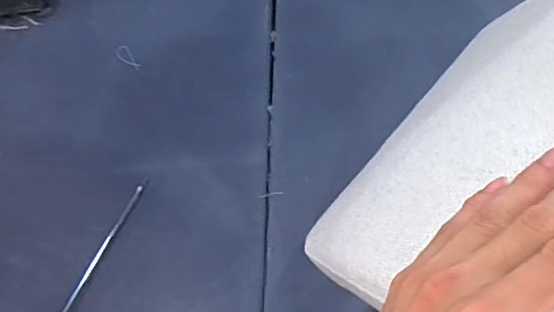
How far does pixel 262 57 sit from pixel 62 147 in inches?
12.90

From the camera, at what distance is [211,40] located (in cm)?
74.2

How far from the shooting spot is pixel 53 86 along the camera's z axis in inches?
29.58

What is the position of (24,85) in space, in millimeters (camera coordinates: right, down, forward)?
(-388, -110, 753)

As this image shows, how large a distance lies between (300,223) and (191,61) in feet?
0.97

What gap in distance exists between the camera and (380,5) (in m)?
0.73

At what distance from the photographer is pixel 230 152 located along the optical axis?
699 millimetres

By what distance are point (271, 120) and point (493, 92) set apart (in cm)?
37.6

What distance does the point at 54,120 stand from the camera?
2.433 feet

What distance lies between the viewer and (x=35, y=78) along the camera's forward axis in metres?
0.76

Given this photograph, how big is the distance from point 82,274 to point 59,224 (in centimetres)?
8.0

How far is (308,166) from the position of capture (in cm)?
68.8

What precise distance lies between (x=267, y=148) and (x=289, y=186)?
66 millimetres

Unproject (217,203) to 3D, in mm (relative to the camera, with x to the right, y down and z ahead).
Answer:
(-82, 65, 676)

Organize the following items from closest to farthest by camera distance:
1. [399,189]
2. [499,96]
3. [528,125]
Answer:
[528,125], [499,96], [399,189]

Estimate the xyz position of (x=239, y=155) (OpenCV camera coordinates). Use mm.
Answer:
(-54, -1, 697)

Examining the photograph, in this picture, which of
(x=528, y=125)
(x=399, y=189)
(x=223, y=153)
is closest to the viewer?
(x=528, y=125)

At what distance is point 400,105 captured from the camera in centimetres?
68.7

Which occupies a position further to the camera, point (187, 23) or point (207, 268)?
point (187, 23)

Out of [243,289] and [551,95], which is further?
[243,289]

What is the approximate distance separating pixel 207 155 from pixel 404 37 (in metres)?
0.35

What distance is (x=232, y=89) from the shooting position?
0.72 metres

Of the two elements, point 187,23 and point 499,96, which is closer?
point 499,96
